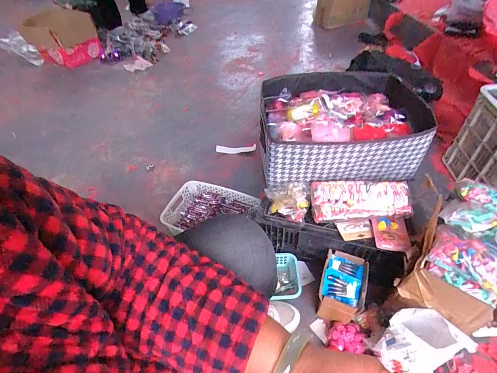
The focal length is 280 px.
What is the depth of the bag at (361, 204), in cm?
70.1
